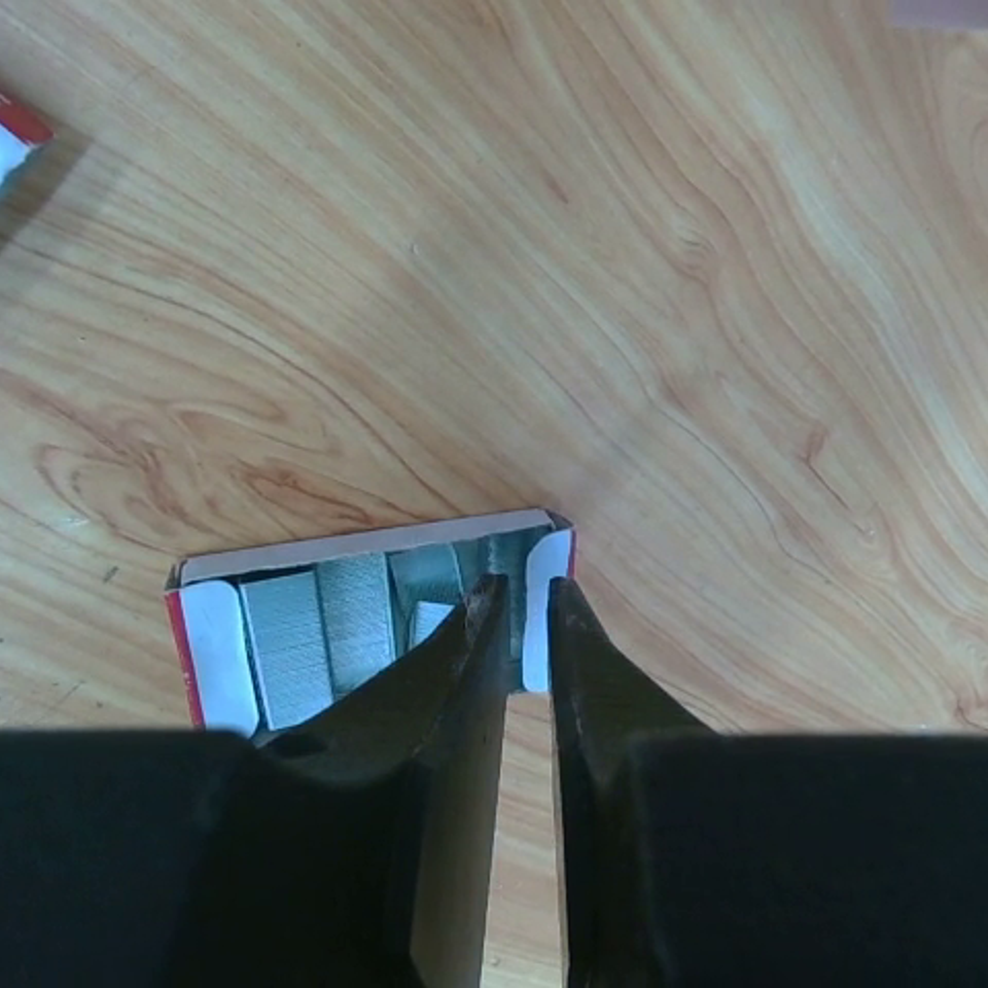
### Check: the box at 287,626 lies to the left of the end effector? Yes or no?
Yes.

